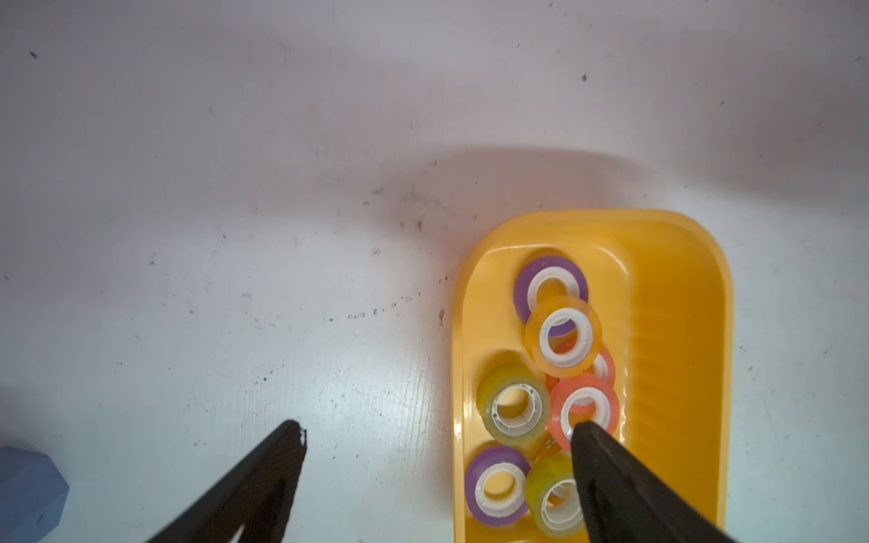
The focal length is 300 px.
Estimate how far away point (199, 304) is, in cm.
19.9
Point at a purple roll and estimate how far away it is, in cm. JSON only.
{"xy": [499, 512], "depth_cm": 22.8}
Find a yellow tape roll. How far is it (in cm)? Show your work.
Position in the image: (517, 431)
Edge pixels: (485, 426), (542, 383)
Apparent size = sqrt((542 - 485)^2 + (426 - 383)^2) = 71 px
Physical size: about 4.9 cm
Distance from the camera = focal length * physical size / apparent size = 300 * 4.9 / 71 = 20.7 cm
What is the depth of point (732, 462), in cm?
25.8
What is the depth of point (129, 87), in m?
0.186
